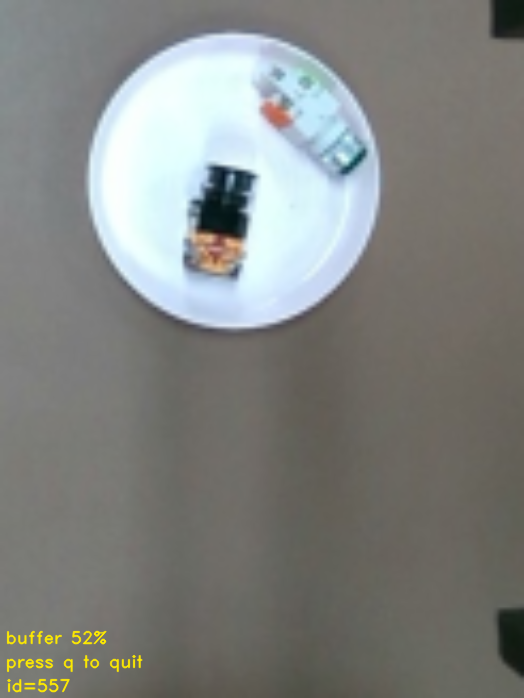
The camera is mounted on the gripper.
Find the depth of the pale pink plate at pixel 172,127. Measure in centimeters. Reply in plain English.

The scene depth at the pale pink plate at pixel 172,127 is 60.1 centimetres.

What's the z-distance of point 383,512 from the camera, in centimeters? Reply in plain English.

Measured from the camera, point 383,512 is 66.0 centimetres away.

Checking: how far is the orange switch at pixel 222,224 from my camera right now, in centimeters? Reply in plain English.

The camera sees the orange switch at pixel 222,224 at a depth of 58.7 centimetres.

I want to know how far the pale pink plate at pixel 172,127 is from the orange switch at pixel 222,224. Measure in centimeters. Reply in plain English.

The pale pink plate at pixel 172,127 and the orange switch at pixel 222,224 sit about 7.3 centimetres from each other.

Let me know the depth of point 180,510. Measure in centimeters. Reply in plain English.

The camera is separated from point 180,510 by 63.1 centimetres.

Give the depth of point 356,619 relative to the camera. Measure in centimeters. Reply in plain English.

The distance between the lens and point 356,619 is 66.4 centimetres.

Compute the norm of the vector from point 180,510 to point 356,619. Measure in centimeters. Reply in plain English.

Point 356,619 lies at a distance from point 180,510 of about 14.0 centimetres.

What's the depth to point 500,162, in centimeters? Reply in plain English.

From where the picture was taken, point 500,162 is about 65.1 centimetres away.

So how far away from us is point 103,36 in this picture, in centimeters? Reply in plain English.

Point 103,36 appears at a camera distance of 58.8 centimetres.

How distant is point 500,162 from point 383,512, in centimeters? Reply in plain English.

Measured in 3D, the distance from point 383,512 to point 500,162 is 24.5 centimetres.

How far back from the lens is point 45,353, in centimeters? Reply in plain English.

Measured from the camera, point 45,353 is 60.3 centimetres away.

